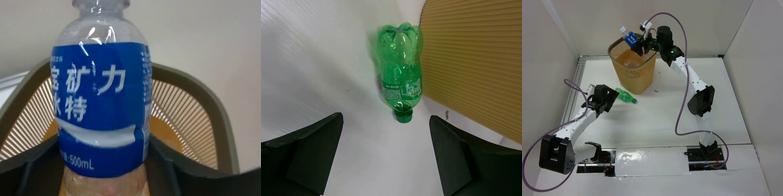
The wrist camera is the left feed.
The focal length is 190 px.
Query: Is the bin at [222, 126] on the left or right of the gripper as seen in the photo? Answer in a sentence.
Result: It's right for the bin at [222, 126].
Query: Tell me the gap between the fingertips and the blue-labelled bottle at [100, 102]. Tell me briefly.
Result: About 5.6 cm straight-line.
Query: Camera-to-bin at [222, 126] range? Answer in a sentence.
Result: It's roughly 22.1 cm from the lens.
